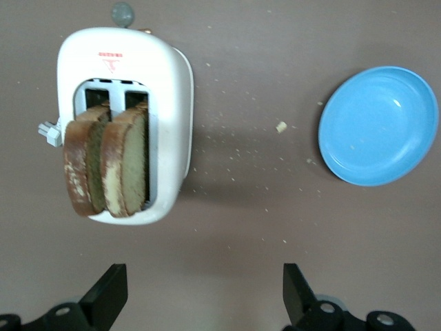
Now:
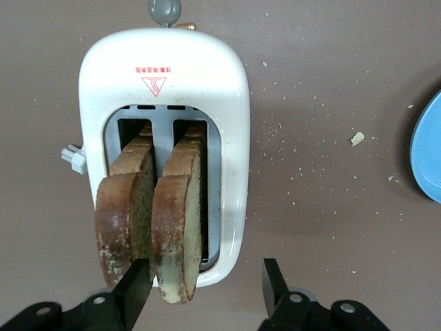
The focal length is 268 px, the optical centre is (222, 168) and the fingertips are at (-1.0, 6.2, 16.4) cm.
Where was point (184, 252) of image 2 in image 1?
[123, 172]
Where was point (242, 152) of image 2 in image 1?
[173, 116]
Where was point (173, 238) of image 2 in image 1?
[114, 157]
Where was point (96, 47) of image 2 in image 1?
[71, 37]
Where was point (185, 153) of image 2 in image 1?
[130, 112]
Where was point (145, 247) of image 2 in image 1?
[97, 175]
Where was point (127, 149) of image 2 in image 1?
[90, 109]
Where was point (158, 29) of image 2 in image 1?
[116, 28]
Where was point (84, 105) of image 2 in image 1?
[60, 78]
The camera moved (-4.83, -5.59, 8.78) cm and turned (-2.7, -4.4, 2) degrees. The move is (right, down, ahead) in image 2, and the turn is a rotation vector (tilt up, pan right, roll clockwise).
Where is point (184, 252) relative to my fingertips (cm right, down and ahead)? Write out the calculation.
Match in image 1: (123, 172)
Lens distortion: small
Without the rotation = (123, 172) rotated by (2.7, 4.4, -2) degrees = (146, 162)
Shift in y = 162 - 252 = -90 px
Pixels from centre = 162 - 168 = -6 px
Depth = (focal length · move down - pixels from centre · move ahead) / shift = (268 · (-5.59) - (-6) · 8.78) / (-90) = (-1498.12 - (-52.68)) / (-90) = -1445.44 / (-90) = 16.1 cm
Right of the camera = (x - centre x) · depth / focal length = (184 - 222) · 16.1 / 268 = -2.3 cm
Down from the camera = (y - centre y) · depth / focal length = (252 - 168) · 16.1 / 268 = 5.0 cm
From the fingertips = (right, down, depth) - fingertips = (-2.3, 5.0, 16.1) - (-1.0, 6.2, 16.4) = (-1.3, -1.2, -0.3) cm
Between the fingers? maybe
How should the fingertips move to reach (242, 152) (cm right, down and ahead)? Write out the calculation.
Match in image 1: (173, 116)
Lens distortion: small
Without the rotation = (173, 116) rotated by (2.7, 4.4, -2) degrees = (192, 105)
Shift in x = 192 - 242 = -50 px
Pixels from centre = 192 - 222 = -30 px
Depth = (focal length · move right - pixels from centre · move ahead) / shift = (268 · (-4.83) - (-30) · 8.78) / (-50) = (-1294.44 - (-263.4)) / (-50) = -1031.04 / (-50) = 20.6 cm
Right of the camera = (x - centre x) · depth / focal length = (242 - 222) · 20.6 / 268 = 1.5 cm
Down from the camera = (y - centre y) · depth / focal length = (152 - 168) · 20.6 / 268 = -1.2 cm
From the fingertips = (right, down, depth) - fingertips = (1.5, -1.2, 20.6) - (-1.0, 6.2, 16.4) = (2.5, -7.4, 4.2) cm
Between the fingers? no
